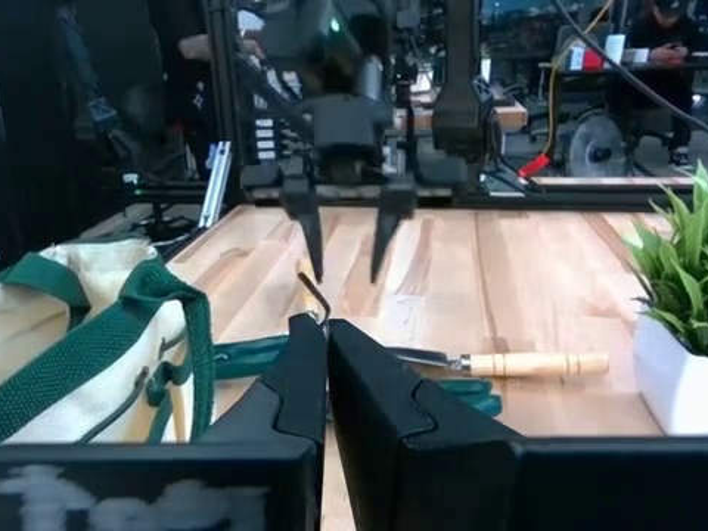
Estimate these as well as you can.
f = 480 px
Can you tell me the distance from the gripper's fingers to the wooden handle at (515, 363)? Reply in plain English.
Straight-line range from the fingertips to the wooden handle at (515, 363): 29.5 cm.
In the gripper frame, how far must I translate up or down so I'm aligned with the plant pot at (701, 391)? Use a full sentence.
The gripper's vertical error to the plant pot at (701, 391), expressed in its own frame, is 10.5 cm down.
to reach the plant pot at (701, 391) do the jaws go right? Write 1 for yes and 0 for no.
1
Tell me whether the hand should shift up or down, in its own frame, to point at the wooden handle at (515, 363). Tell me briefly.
It's down.
